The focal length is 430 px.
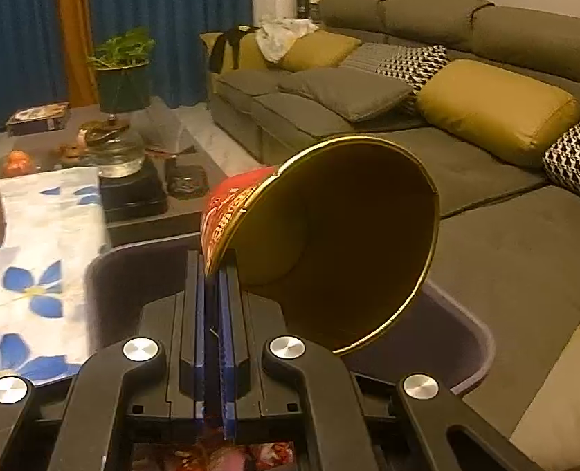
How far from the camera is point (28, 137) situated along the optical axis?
56.32 inches

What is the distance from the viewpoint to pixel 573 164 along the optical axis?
1.080 meters

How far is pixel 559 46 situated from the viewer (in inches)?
50.17

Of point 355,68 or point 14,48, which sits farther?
point 14,48

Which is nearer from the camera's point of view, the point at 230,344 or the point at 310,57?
the point at 230,344

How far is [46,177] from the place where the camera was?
580 mm

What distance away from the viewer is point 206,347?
9.0cm

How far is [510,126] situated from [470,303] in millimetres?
838

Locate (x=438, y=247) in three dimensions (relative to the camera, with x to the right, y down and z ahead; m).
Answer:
(0.326, 0.034, 0.902)

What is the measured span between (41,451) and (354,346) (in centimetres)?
10.2

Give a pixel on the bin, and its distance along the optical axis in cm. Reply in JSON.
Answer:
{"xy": [468, 326], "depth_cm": 25.9}

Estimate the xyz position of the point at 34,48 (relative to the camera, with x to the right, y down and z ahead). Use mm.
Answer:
(-1897, -1380, 2572)

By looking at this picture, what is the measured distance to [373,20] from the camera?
2.208 meters

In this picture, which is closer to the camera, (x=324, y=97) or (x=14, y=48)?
(x=324, y=97)

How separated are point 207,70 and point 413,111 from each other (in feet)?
5.134

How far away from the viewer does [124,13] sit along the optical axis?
109.21 inches

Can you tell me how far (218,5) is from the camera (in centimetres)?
306.4

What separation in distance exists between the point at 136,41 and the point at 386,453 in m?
1.493
